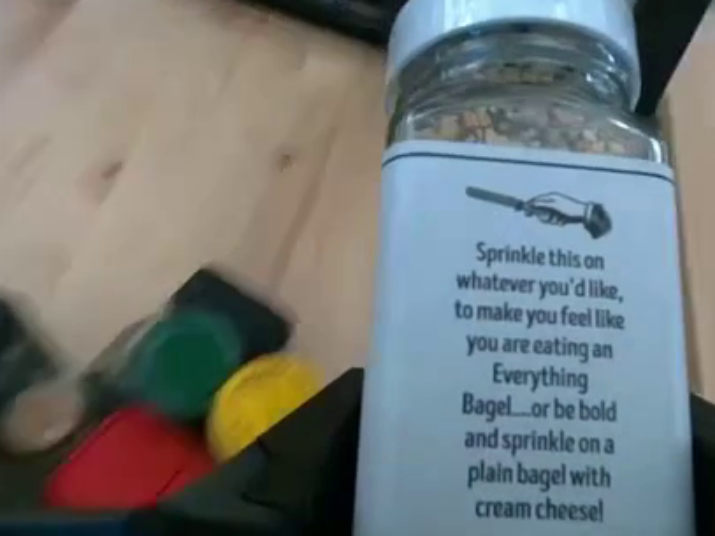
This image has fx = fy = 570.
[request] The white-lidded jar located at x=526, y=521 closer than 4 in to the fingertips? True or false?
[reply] True.
